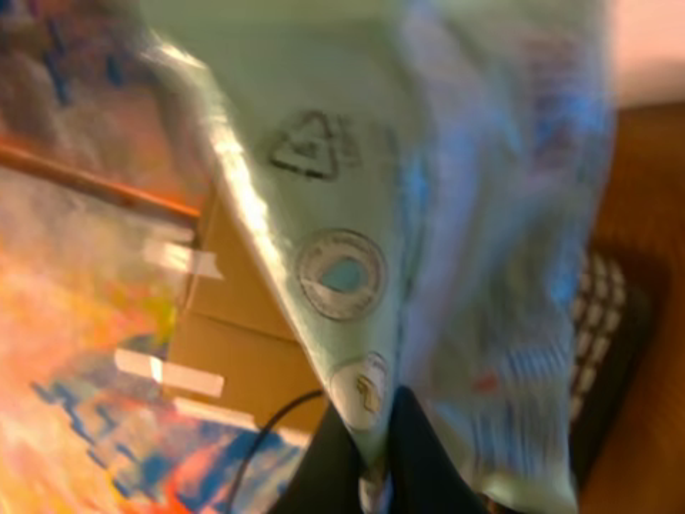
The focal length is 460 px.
* **point (x=264, y=387) or point (x=680, y=413) in front:** point (x=680, y=413)
* **point (x=173, y=229) / point (x=143, y=216) distance:** 6 cm
* **point (x=164, y=334) depth:** 97 cm
* **camera range to point (x=190, y=353):** 98 cm
* **Euclidean distance point (x=164, y=334) to point (x=190, y=353):** 6 cm
